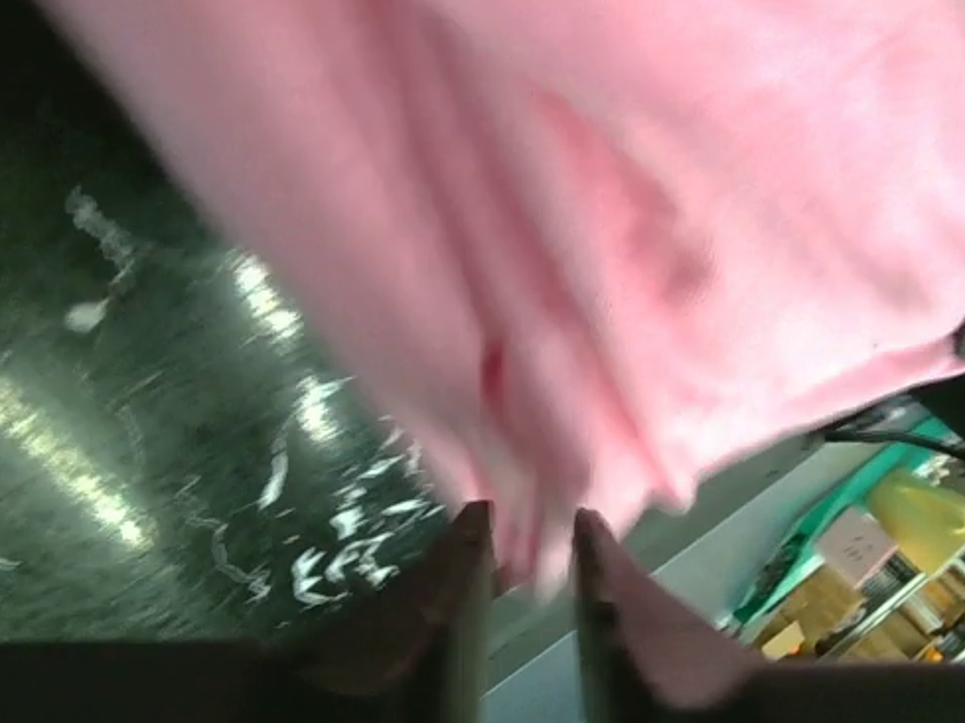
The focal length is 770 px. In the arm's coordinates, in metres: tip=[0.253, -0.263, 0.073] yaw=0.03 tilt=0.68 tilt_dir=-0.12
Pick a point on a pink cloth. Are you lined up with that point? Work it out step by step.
Pink cloth: pixel (626, 204)
Where the gripper would land if lowered straight down: (449, 416)
Error right in the picture ≈ 0.039 m
Error up in the picture ≈ 0.040 m
Picture right, in the arm's axes = (cos(yaw), sin(yaw)) = (cos(0.03), sin(0.03)) = (1.000, 0.030)
Picture up, in the arm's axes = (-sin(yaw), cos(yaw)) = (-0.030, 1.000)
Move = error right · picture right + error up · picture up = 0.039 · (1.000, 0.030) + 0.040 · (-0.030, 1.000) = (0.038, 0.041) m
New position = tip + move = (0.253, -0.263) + (0.038, 0.041) = (0.291, -0.222) m
Length of the move = √(0.038² + 0.041²) = 0.056 m
Lined up (within 0.02 m)? 0.056 ≥ 0.02, so no
